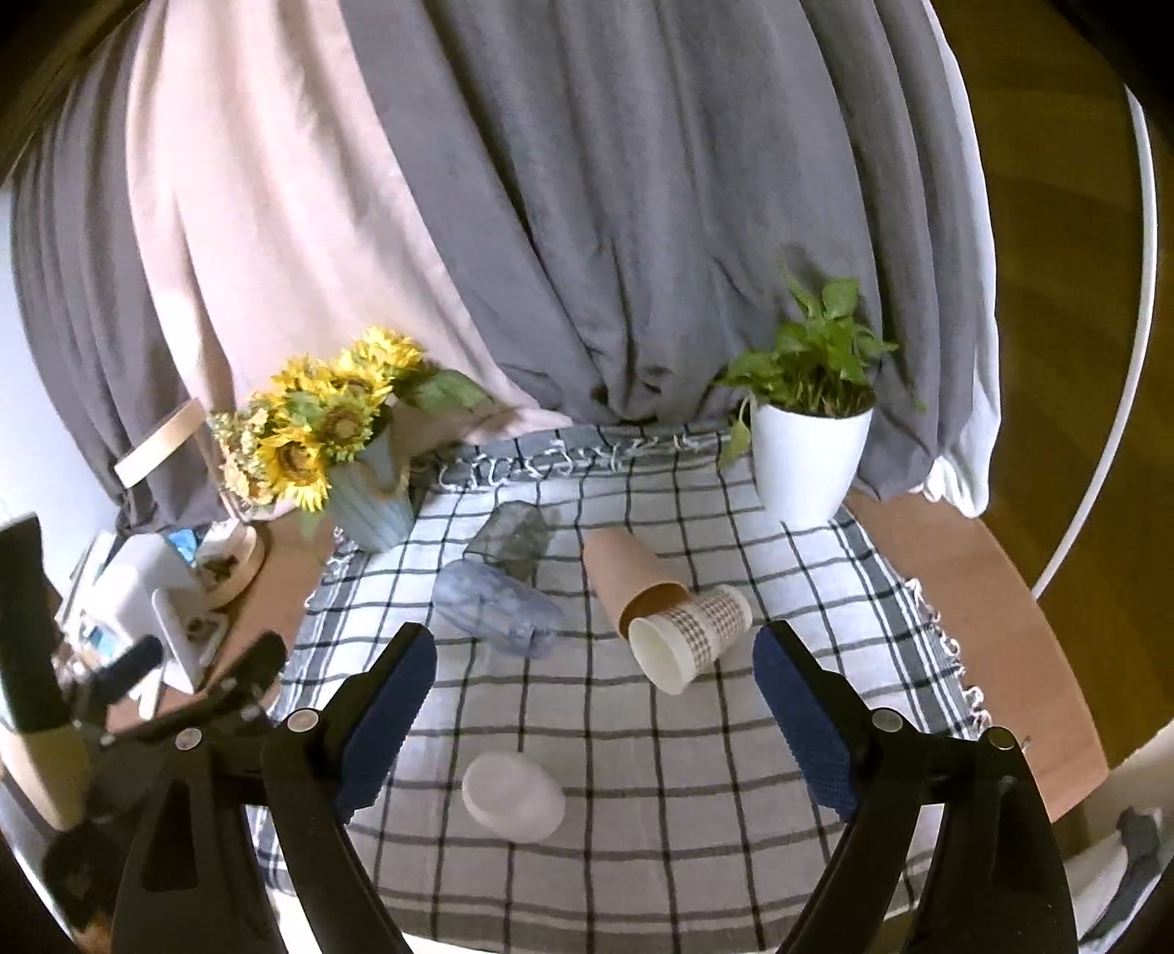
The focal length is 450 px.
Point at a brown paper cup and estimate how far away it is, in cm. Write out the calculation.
Position in the image: (629, 577)
Edges: (596, 593), (655, 555)
Size in pixels = √((655 - 596)² + (593 - 555)²) = 70 px
Real size ≈ 6.5 cm
Distance from the camera = focal length · real size / size in pixels = 450 · 6.5 / 70 = 41.8 cm
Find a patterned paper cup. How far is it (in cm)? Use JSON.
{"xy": [674, 643], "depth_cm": 33.1}
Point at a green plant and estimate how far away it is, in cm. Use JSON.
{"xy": [813, 372], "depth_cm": 43.2}
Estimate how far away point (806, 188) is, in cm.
35.1
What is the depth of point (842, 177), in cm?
32.5
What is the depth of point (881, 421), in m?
0.487
